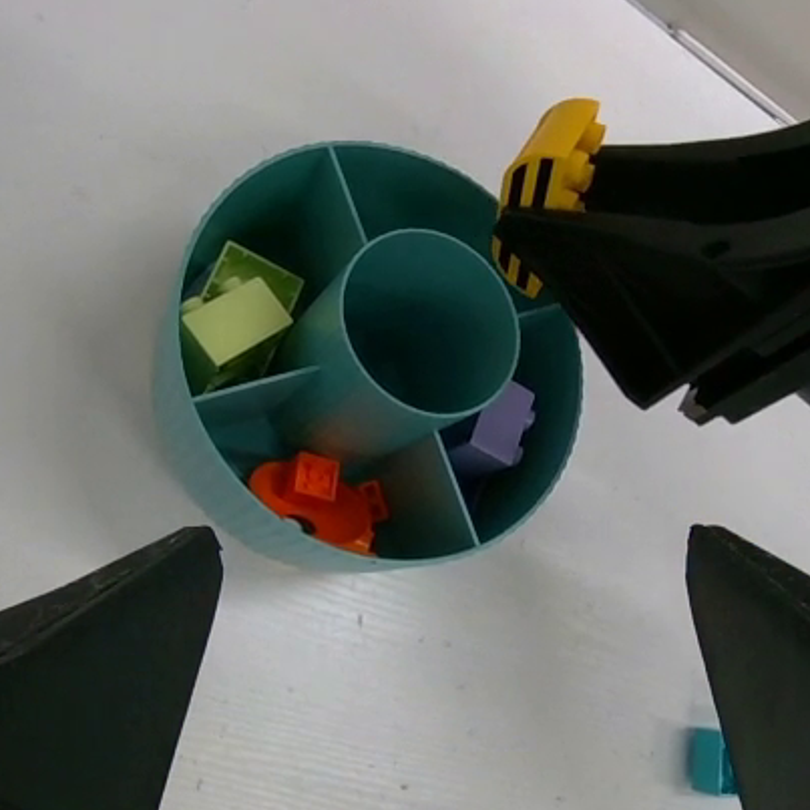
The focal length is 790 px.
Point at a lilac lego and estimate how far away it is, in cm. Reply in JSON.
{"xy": [483, 445], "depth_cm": 29.0}
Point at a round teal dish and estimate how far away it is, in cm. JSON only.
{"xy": [318, 204], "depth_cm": 28.3}
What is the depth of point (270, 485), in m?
0.294
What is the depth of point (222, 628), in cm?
31.1
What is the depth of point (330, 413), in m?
0.263
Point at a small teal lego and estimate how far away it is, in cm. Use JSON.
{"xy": [710, 776], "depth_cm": 39.8}
